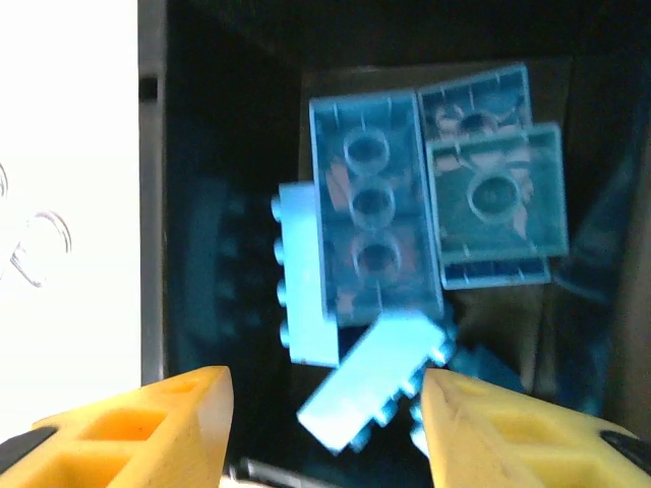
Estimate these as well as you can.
[INFO] foreground pick, the spot at pixel (539, 179) vs the spot at pixel (473, 462): spot at pixel (473, 462)
[INFO] the black container at (219, 122) depth from viewpoint (centimeters): 12
[INFO] distance from camera to the spot at pixel (435, 129) (centimeters): 13
[INFO] camera proximity the spot at pixel (413, 37) vs the spot at pixel (634, 385): spot at pixel (634, 385)
[INFO] depth at the spot at pixel (84, 369) (centimeters): 24
[INFO] the spot at pixel (215, 271) depth (centimeters): 13
[INFO] distance from the black container at (219, 122) to the spot at pixel (634, 385) (centimeters): 12
[INFO] est. distance the spot at pixel (84, 369) to the spot at pixel (539, 179) (centimeters): 26
